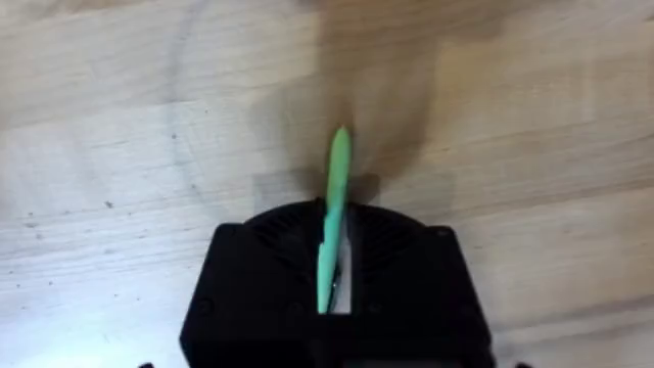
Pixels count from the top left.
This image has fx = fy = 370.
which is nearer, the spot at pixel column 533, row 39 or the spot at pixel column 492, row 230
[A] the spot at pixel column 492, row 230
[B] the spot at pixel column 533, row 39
B
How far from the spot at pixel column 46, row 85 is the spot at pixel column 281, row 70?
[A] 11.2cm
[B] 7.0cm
A
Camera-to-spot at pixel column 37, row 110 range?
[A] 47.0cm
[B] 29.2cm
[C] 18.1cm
C
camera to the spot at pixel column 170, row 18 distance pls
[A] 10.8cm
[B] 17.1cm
B
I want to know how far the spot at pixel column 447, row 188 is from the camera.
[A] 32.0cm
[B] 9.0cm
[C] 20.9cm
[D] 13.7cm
C
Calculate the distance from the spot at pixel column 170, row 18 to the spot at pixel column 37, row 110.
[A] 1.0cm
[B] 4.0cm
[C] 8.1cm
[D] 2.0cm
C
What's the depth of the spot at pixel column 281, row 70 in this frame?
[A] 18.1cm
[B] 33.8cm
A
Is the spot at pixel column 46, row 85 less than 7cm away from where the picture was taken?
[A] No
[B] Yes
A
